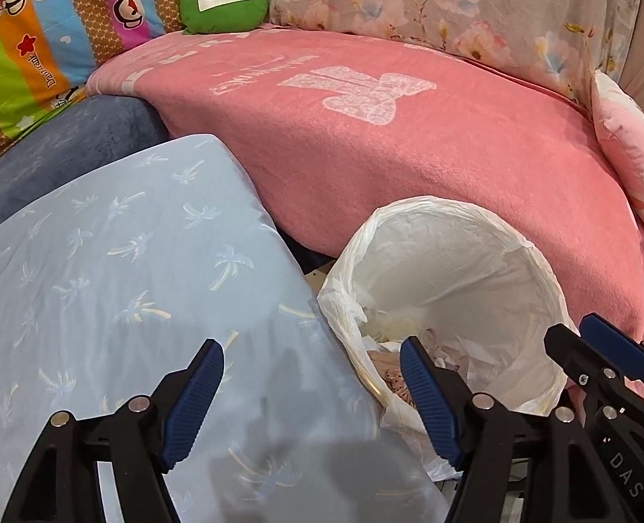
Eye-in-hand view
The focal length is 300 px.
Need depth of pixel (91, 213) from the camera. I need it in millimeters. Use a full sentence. The distance between the camera and pixel (91, 213) comes out to 312 millimetres.
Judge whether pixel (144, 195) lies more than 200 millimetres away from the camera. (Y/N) Y
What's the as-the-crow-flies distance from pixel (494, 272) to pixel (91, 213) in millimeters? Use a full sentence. Taking depth into account, pixel (494, 272) and pixel (91, 213) are 520 millimetres apart.
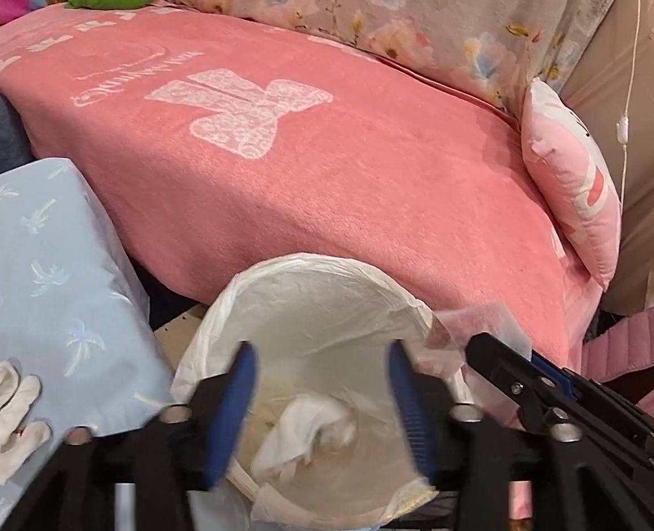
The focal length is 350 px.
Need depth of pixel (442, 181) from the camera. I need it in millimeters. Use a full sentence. The distance between the camera and pixel (442, 181) comes out to 471 millimetres.
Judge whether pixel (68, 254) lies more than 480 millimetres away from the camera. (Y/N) N
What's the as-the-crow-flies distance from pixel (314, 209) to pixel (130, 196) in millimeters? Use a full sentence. Taking depth into account, pixel (314, 209) and pixel (130, 196) are 263 millimetres apart.
